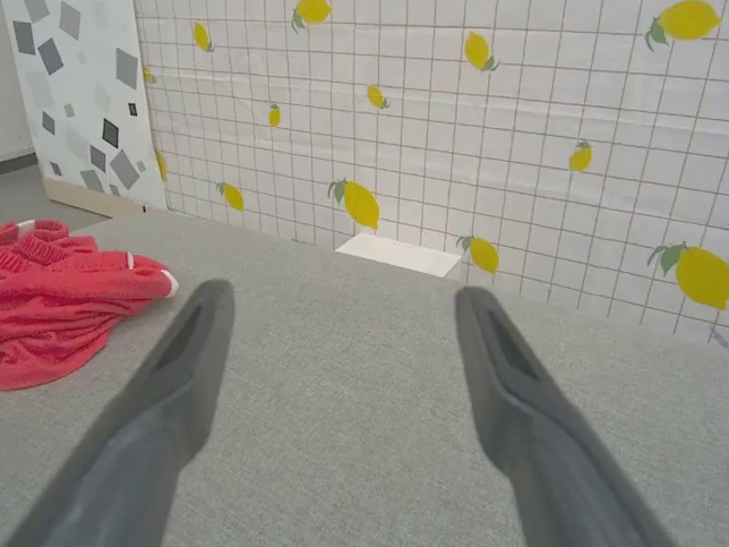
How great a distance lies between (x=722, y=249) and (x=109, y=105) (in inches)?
52.22

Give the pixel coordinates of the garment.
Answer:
[16, 301]

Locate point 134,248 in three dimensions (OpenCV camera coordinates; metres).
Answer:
(-0.240, -0.026, 0.566)

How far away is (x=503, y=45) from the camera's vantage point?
0.862 meters

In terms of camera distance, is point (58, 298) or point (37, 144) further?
point (37, 144)

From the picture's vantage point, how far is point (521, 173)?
0.931 metres

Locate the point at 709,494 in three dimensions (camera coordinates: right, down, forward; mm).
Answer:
(175, 112, 300)

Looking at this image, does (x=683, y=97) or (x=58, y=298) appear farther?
(x=683, y=97)

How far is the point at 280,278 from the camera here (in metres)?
0.503

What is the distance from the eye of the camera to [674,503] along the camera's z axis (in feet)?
0.962

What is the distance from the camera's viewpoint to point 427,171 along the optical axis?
39.87 inches

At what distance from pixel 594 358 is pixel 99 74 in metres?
1.346

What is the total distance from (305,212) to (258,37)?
36.5 centimetres

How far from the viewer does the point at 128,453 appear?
0.232 feet

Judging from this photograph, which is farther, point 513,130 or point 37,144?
point 37,144

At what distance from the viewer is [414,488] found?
29.8cm

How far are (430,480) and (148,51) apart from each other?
1.218 metres

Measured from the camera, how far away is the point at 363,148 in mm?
1056
